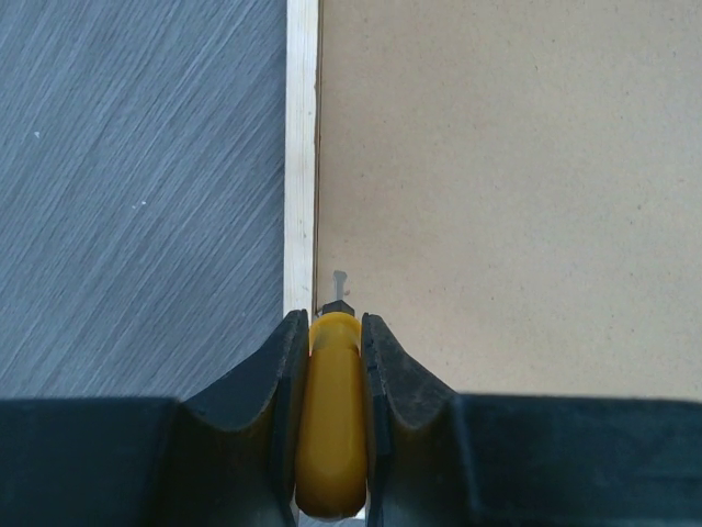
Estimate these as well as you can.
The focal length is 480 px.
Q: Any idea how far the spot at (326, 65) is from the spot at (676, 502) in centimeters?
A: 22.9
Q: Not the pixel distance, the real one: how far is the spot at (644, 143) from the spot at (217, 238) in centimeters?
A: 21.5
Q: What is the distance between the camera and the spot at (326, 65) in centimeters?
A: 22.8
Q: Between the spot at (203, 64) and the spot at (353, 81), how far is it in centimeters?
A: 8.1
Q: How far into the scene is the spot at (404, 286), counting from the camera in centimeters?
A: 24.4
